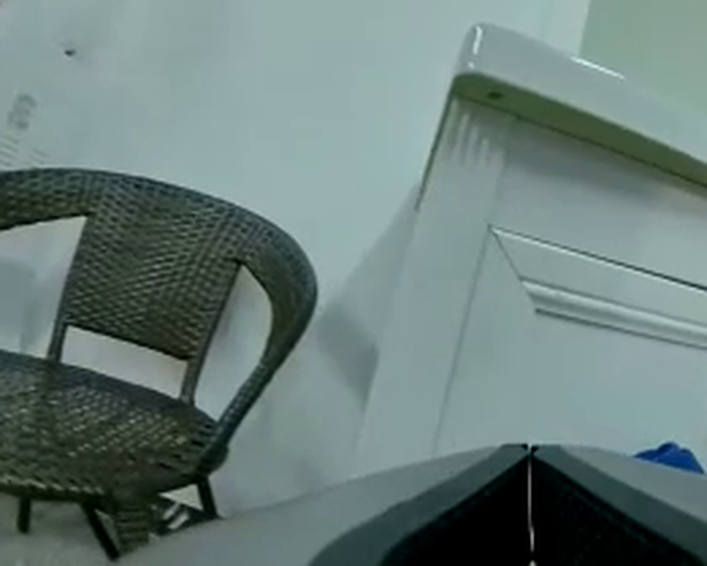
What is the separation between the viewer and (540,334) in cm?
28.1

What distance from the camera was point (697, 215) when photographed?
262 millimetres

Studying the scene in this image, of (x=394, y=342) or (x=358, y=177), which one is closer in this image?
(x=394, y=342)

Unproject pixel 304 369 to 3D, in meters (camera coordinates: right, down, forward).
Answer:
(-0.095, 0.163, 0.820)

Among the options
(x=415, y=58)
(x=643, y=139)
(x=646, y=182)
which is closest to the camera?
(x=643, y=139)

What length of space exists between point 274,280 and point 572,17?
89.2 centimetres

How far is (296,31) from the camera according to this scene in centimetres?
86.0

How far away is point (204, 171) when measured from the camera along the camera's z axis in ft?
2.828

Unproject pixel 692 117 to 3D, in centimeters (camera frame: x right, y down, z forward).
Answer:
(26.2, -13.8, 23.5)

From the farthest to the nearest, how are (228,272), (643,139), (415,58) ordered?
(415,58)
(228,272)
(643,139)

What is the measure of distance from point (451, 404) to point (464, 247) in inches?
4.47

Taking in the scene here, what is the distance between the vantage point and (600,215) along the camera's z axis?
275 millimetres

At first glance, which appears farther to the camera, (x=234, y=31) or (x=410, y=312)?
(x=234, y=31)

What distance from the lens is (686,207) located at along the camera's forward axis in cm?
26.4

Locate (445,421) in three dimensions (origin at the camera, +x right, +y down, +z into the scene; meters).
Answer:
(0.060, 0.099, 0.284)

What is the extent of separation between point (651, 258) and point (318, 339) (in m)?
0.641

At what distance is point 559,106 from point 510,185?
70 mm

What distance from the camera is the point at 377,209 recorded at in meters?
0.816

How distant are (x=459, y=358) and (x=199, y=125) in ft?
2.633

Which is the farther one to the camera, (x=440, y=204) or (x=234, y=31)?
(x=234, y=31)

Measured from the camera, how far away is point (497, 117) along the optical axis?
11.24 inches

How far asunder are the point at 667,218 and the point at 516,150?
0.480 ft

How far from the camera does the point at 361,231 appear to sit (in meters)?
0.818
